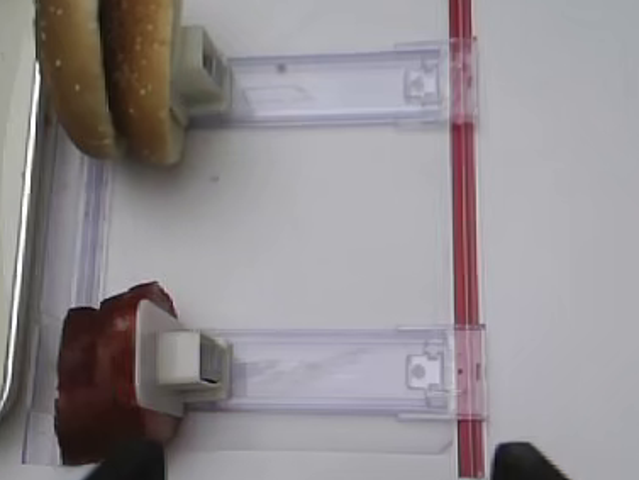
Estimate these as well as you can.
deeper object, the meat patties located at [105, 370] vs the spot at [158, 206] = The spot at [158, 206].
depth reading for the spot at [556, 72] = 36.4cm.
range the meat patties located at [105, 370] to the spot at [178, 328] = 4.6cm.
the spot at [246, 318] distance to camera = 35.0cm.
